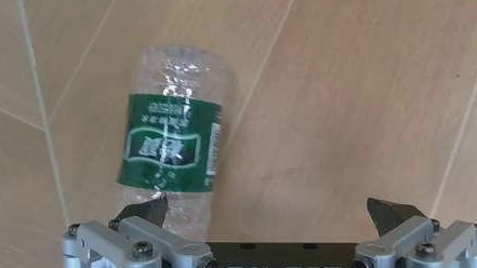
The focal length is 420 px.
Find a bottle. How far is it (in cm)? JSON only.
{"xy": [180, 81], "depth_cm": 25.2}
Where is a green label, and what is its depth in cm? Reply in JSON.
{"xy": [172, 133], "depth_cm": 24.1}
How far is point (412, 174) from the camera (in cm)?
27.2
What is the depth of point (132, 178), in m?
0.24
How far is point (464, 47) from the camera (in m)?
0.29
